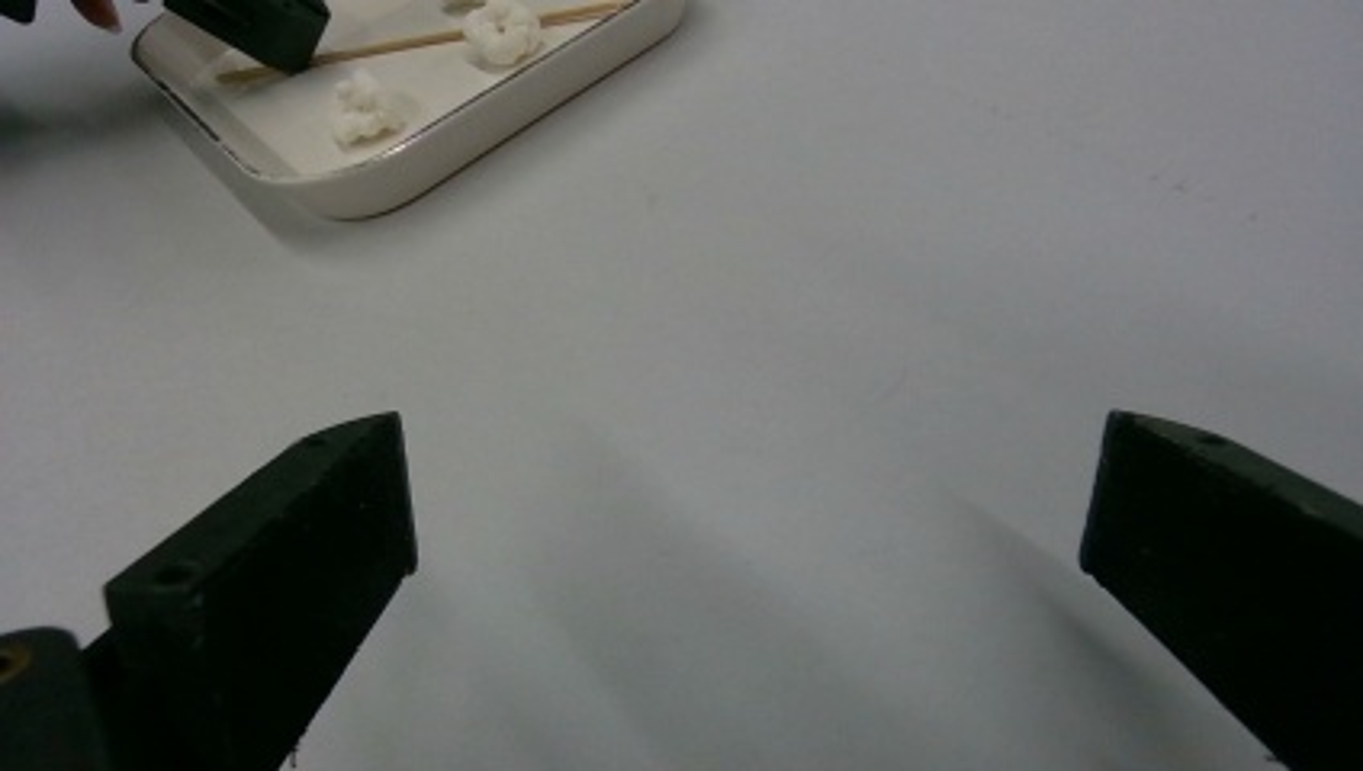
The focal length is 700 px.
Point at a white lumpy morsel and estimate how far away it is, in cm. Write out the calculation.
Pixel: (368, 117)
Endpoints: (352, 79), (371, 137)
Apparent size = √((371 − 352)² + (137 − 79)²) = 61 px
True size ≈ 1.8 cm
Distance from the camera = focal length × true size ÷ apparent size = 700 × 1.8 ÷ 61 = 20.7 cm
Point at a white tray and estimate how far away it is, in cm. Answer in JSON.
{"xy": [470, 104], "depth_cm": 17.5}
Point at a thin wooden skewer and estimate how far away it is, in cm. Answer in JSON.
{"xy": [258, 72], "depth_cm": 23.8}
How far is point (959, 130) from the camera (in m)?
0.172
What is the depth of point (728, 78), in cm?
19.9
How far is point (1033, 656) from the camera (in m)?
0.099
